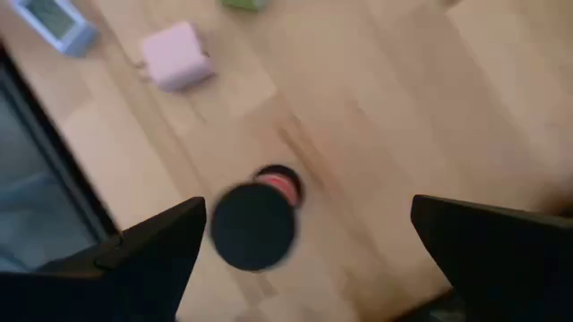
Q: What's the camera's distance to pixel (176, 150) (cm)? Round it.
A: It's roughly 25 centimetres from the lens.
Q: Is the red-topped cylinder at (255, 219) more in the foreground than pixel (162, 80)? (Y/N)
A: Y
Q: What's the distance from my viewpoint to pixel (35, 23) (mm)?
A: 245 millimetres.
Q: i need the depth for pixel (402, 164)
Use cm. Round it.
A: Maybe 23 centimetres.
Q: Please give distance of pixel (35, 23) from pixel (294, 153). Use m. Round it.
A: I get 0.24 metres.
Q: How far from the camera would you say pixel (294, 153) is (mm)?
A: It's 243 millimetres away.
